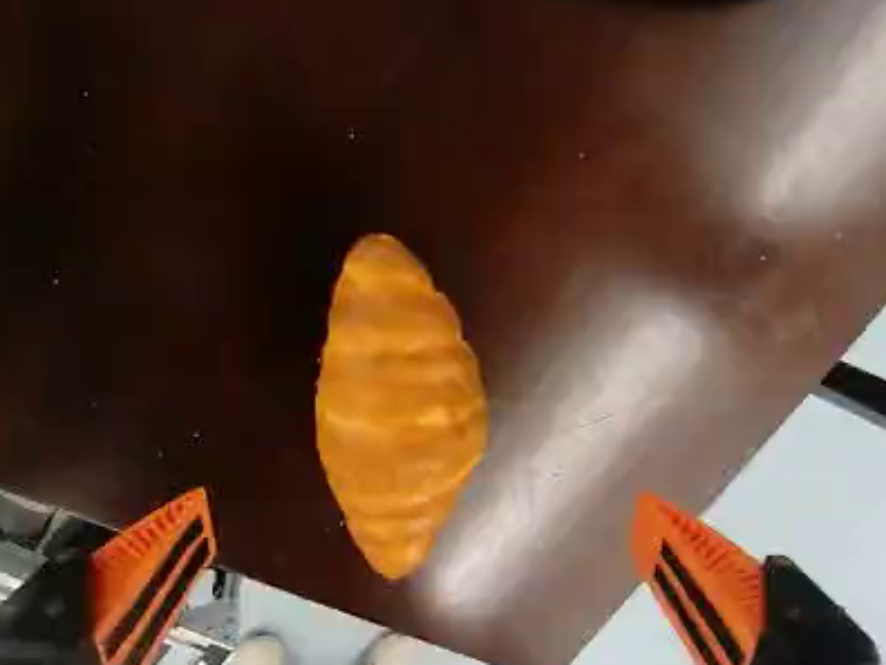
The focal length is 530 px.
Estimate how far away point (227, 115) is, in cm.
17.8
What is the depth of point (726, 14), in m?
0.197
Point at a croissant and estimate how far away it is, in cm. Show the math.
Pixel: (403, 419)
Edge pixels: (316, 407), (486, 407)
Size in pixels = 486 − 316 = 170 px
Physical size ≈ 6.4 cm
Distance = focal length × physical size / size in pixels = 530 × 6.4 / 170 = 20.0 cm
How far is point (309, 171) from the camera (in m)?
0.190
